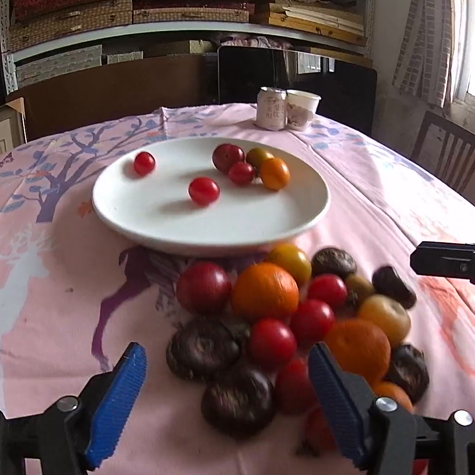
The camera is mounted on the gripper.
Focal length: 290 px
Seen from the camera, the white plate @ x=151, y=209 lies at a depth of 296 mm.
The camera is separated from the red tomato @ x=273, y=346 by 165 mm.
The span of the dark red fruit @ x=203, y=287 from edge to edge is 36 mm.
Of the dark red fruit @ x=203, y=287 and the yellow-orange tomato @ x=273, y=171, the one nearer the lens is the dark red fruit.
